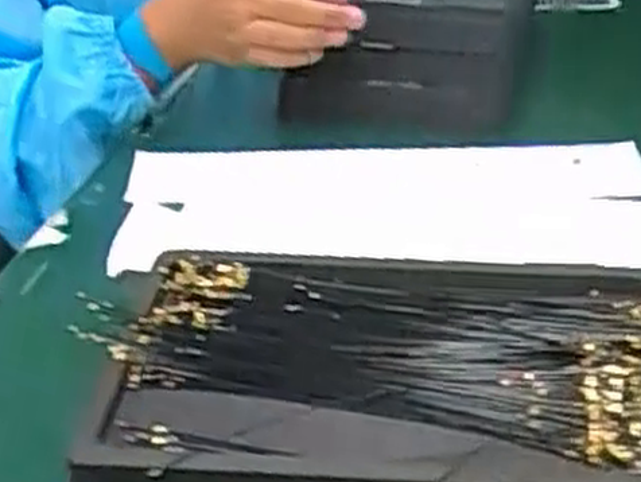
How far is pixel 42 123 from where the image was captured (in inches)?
27.93

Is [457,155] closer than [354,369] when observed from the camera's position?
No

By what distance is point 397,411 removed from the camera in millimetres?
433

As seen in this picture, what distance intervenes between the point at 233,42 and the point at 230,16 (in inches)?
0.68

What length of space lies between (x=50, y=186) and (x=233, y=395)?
1.088 ft

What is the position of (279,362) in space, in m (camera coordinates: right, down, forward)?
(-0.018, 0.053, 0.458)

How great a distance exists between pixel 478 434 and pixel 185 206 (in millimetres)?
262

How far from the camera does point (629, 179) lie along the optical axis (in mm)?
669

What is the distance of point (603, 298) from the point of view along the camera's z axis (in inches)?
19.23

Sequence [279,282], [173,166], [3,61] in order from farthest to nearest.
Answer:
[3,61], [173,166], [279,282]

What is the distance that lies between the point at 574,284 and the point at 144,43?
14.05 inches

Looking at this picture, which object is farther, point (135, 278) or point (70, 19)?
point (70, 19)

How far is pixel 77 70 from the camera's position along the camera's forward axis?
704mm

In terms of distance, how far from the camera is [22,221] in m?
0.73

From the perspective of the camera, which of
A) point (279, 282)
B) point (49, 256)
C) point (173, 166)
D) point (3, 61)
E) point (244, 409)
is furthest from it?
point (3, 61)

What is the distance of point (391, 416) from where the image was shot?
43.1 cm

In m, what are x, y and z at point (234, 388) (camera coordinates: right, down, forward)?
(-0.036, 0.062, 0.446)

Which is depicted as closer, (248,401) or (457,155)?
(248,401)

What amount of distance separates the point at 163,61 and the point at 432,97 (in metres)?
0.18

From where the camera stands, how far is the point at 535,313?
480 millimetres

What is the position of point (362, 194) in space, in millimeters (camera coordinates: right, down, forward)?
(27, -30, 681)

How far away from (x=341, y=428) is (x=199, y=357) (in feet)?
0.24

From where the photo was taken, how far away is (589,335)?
1.516 ft
